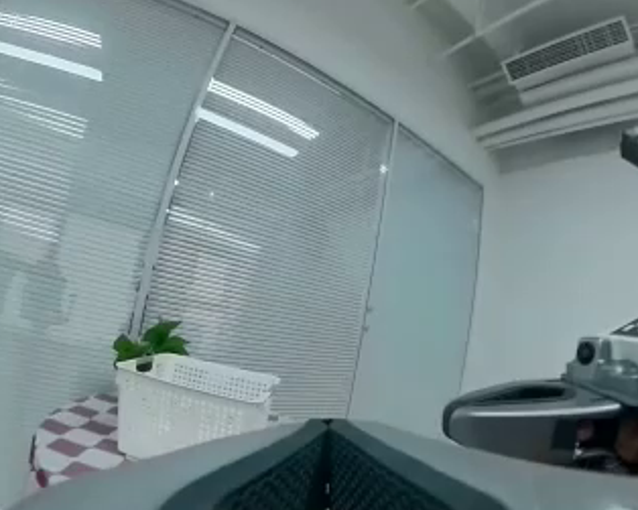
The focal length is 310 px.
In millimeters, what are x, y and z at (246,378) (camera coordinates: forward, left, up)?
(816, 206, -348)

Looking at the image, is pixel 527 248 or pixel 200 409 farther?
pixel 527 248

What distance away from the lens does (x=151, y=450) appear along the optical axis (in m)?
0.572

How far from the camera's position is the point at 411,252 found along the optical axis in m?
1.883

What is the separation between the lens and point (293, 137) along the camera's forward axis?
1.498m

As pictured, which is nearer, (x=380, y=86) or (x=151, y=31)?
(x=151, y=31)

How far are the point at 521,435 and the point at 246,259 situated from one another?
127.2 cm

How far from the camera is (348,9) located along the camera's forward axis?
1752 millimetres

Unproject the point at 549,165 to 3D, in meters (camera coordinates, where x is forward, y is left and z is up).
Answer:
(2.175, -1.938, 0.788)

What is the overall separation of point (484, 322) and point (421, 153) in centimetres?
143.2

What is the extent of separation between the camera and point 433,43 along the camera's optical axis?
2.207m

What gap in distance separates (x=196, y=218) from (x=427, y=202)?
148.4 cm

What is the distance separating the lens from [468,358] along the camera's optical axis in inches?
87.40

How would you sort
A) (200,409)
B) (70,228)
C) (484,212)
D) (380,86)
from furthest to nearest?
(484,212) → (380,86) → (70,228) → (200,409)

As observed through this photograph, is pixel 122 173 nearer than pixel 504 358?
Yes

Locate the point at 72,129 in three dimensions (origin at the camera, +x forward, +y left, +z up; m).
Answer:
(0.974, 0.949, 0.494)

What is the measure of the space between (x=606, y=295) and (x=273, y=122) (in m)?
2.393

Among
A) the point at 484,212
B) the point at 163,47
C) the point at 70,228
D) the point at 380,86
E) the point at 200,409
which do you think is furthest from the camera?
the point at 484,212

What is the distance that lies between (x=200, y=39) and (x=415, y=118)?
1437 millimetres

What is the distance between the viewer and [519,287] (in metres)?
2.128

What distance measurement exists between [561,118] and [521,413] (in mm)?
2662

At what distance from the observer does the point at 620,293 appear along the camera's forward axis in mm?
1545

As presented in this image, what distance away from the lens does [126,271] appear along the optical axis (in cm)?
106.8
